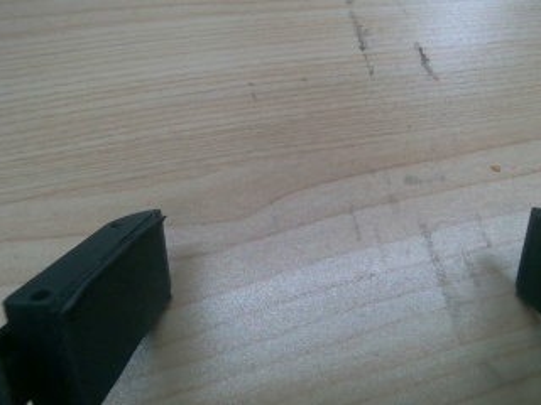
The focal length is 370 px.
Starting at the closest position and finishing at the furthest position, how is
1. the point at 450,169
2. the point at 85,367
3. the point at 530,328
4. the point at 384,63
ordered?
the point at 85,367 → the point at 530,328 → the point at 450,169 → the point at 384,63

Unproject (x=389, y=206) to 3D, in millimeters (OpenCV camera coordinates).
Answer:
(35, 1, 105)

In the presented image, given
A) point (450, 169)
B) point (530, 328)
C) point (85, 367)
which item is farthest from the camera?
point (450, 169)

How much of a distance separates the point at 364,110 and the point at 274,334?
7.7 cm

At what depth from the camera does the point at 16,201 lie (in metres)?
0.118

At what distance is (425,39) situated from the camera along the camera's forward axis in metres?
0.135

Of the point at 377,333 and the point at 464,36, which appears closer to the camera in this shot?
the point at 377,333

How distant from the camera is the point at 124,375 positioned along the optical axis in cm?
9.2

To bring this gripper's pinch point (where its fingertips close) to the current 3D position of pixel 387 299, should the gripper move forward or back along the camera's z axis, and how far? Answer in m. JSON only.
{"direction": "back", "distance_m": 0.019}

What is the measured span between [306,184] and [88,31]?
11.1 centimetres

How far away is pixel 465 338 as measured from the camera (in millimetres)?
87

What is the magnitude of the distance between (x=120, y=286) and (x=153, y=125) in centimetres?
7.1

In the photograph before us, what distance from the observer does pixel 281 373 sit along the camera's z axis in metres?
0.088

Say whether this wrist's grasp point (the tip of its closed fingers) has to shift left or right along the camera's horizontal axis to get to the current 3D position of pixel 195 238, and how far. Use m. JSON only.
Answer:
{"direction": "left", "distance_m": 0.041}

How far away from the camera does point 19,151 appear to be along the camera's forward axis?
0.127m

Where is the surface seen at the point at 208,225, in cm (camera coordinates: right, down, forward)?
(-1.7, 0.7, 10.8)

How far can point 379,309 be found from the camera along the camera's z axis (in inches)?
3.64

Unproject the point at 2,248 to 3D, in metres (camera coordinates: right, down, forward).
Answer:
(-0.075, 0.013, 0.111)

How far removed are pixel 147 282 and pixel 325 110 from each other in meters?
0.079

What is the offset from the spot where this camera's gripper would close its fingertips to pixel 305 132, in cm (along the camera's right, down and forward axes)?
(-0.9, -3.0, 0.8)

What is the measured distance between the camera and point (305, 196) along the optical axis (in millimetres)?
109

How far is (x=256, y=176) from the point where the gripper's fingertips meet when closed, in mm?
29

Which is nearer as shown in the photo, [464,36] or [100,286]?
[100,286]

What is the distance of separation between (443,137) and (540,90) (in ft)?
0.141

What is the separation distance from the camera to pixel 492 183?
10.6 cm
